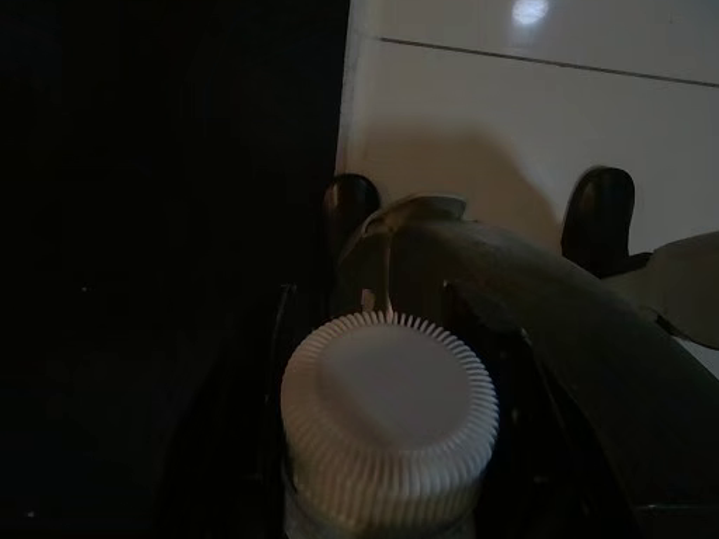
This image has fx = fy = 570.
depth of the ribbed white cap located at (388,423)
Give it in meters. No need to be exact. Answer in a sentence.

From the viewpoint of this photo, the ribbed white cap located at (388,423) is 0.07 metres away.

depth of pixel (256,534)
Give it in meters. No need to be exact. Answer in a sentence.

The range from the camera to pixel (256,534) is 0.07 metres.

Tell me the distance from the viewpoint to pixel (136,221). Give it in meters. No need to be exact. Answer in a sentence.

Looking through the camera, pixel (136,221) is about 0.54 metres away.

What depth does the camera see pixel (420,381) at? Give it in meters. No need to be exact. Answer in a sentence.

From the viewpoint of this photo, pixel (420,381) is 0.07 metres away.

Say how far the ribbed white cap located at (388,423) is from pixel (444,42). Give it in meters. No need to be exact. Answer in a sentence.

Taking depth into account, the ribbed white cap located at (388,423) and pixel (444,42) are 0.54 metres apart.

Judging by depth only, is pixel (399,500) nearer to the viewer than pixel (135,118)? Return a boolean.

true

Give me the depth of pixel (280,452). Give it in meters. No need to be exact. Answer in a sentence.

Looking through the camera, pixel (280,452) is about 0.07 metres away.

